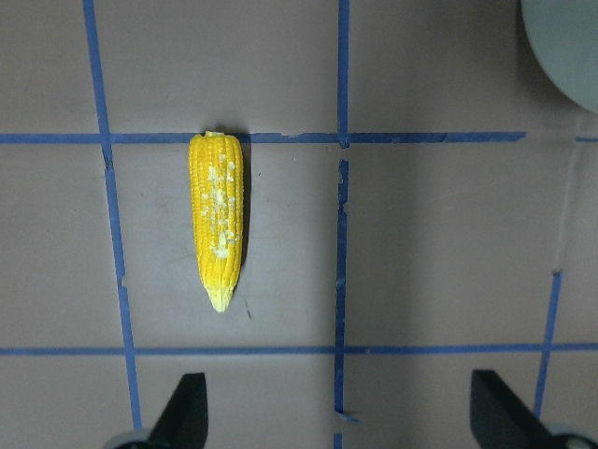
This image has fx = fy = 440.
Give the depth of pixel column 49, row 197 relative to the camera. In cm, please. ~45.5 centimetres.
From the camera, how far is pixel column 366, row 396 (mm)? ~527 millimetres.
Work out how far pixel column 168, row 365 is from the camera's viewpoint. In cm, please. ~51.2 centimetres.
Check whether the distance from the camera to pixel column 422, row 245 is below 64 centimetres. Yes.
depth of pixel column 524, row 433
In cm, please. ~10.5 centimetres.
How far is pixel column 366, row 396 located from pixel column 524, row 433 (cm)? ~45.2 centimetres.
